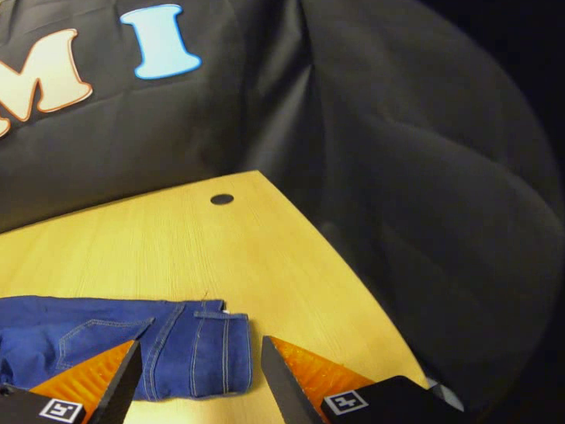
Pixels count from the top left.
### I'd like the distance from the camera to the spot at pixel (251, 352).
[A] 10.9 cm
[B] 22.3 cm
B

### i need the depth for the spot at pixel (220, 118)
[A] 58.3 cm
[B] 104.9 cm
A

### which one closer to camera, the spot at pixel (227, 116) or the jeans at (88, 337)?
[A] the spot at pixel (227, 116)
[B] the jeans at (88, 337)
B

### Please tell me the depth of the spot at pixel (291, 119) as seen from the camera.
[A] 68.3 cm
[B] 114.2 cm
A

